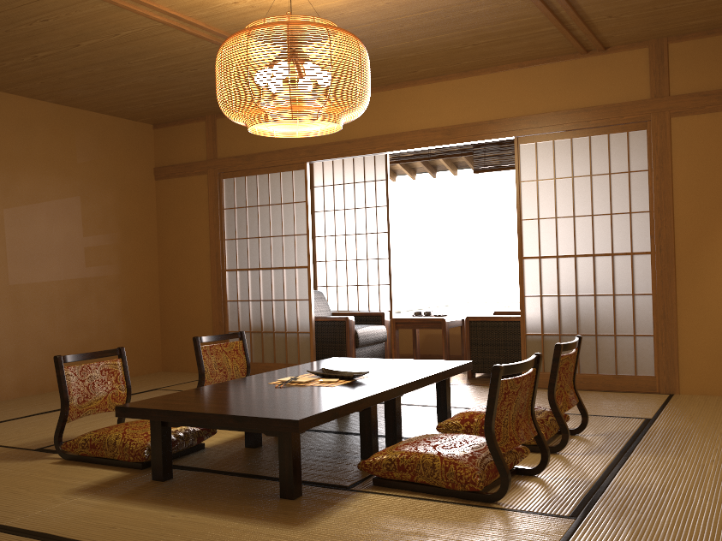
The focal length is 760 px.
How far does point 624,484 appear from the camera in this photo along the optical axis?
10.5ft

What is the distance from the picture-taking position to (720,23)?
5121 mm

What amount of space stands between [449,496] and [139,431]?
1.67 m

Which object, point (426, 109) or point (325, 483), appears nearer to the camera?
point (325, 483)

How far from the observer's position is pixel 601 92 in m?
5.60

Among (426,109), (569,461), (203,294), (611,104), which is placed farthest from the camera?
(203,294)

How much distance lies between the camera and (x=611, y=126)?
5.59 meters

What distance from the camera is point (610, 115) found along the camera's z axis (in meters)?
5.55

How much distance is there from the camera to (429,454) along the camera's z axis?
3.18m

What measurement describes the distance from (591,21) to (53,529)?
428 centimetres

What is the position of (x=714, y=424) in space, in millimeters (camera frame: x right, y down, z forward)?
(2004, 872, 4353)

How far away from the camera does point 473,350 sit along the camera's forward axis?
645cm

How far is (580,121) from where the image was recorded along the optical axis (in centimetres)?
566

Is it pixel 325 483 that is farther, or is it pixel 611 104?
pixel 611 104

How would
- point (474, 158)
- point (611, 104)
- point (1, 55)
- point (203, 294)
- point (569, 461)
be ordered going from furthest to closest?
1. point (474, 158)
2. point (203, 294)
3. point (611, 104)
4. point (1, 55)
5. point (569, 461)

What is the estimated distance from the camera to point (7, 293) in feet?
20.0

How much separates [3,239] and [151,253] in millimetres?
1679

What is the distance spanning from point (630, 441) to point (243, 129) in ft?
15.0

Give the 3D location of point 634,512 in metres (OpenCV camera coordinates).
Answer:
(1.02, 0.90, 2.85)

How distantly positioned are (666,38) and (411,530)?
13.7ft

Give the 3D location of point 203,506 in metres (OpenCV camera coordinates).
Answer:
(-0.64, 0.96, 3.05)

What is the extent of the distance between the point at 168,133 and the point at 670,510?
19.9 ft
